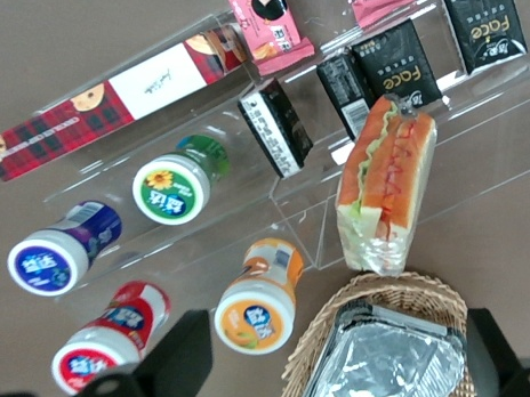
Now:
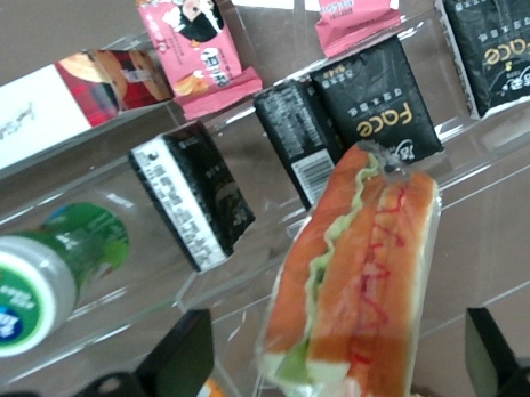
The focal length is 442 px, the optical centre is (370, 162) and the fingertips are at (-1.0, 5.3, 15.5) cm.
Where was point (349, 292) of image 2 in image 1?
[380, 179]
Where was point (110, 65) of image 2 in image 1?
[215, 41]
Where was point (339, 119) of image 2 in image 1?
[371, 77]
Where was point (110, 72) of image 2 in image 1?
[216, 46]
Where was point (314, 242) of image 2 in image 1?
[360, 153]
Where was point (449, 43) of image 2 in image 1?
[447, 22]
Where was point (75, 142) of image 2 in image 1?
[190, 93]
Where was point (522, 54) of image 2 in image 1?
[497, 30]
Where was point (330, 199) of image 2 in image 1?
[368, 130]
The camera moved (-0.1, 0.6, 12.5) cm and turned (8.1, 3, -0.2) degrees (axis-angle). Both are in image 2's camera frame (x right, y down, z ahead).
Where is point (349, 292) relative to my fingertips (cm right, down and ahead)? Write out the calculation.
Same point in image 1: (380, 179)
Lens distortion: small
Corrected for the turn = (380, 179) rotated by (-8.1, -3, 0.2) degrees = (357, 242)
Shift in y = 242 - 292 = -50 px
Pixels from centre = 242 - 162 = 80 px
Depth = (focal length · move down - pixels from centre · move ahead) / shift = (442 · 0.6 - 80 · 12.5) / (-50) = (265.2 - 1000) / (-50) = -734.8 / (-50) = 14.7 cm
Right of the camera = (x - centre x) · depth / focal length = (349 - 370) · 14.7 / 442 = -0.7 cm
Down from the camera = (y - centre y) · depth / focal length = (292 - 162) · 14.7 / 442 = 4.3 cm
Offset = (right, down, depth) - fingertips = (-0.7, 4.3, 14.7) - (-1.0, 5.3, 15.5) = (0.3, -1.0, -0.8) cm
Between the fingers? maybe
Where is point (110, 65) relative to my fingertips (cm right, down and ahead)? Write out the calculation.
Same point in image 1: (215, 41)
Lens distortion: small
Corrected for the turn = (215, 41) rotated by (-8.1, -3, 0.2) degrees = (194, 104)
Shift in x = 194 - 110 = 84 px
Pixels from centre = 194 - 370 = -176 px
Depth = (focal length · move right - pixels from centre · move ahead) / shift = (442 · (-0.1) - (-176) · 12.5) / 84 = (-44.2 - (-2200)) / 84 = 2155.8 / 84 = 25.7 cm
Right of the camera ≈ -15.3 cm
Down from the camera ≈ -5.7 cm
Offset = (right, down, depth) - fingertips = (-15.3, -5.7, 25.7) - (-1.0, 5.3, 15.5) = (-14.3, -11.0, 10.2) cm
Between the fingers? no
